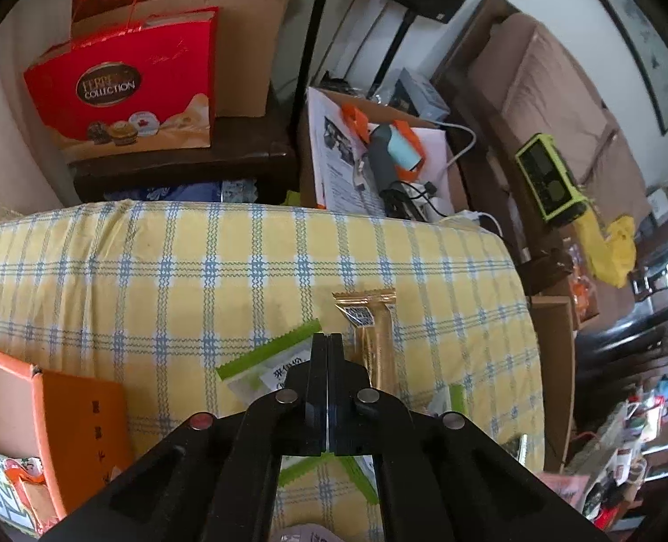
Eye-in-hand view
Relative to the camera, is the yellow checked cloth at (149,271) nearer than the point at (316,83)? (Y/N)
Answer:
Y
If I'm looking through this camera, how far away is the red chocolate box at (128,85) (inches)? Round it.
Answer:
about 9 inches
Work out how far the gold wafer packet at (373,332) is from the camera's viewpoint. Measure in inches. Round it.
Answer:
about 6 inches
Which one is deeper in the image, the green-edged packet at (266,363) or the point at (152,78)?
Answer:
the point at (152,78)
Give me the depth of the point at (135,394). Measure in inches. Round it.
Answer:
about 4 inches
Quick one: depth of the point at (428,133) (inches)? Round it.
Answer:
about 22 inches
What distance is the point at (134,337) from the camera at (inches)? Round it.
Answer:
about 5 inches
Need to know if the point at (384,279) is further from the camera than the point at (395,49). (Y/N)
Answer:
N
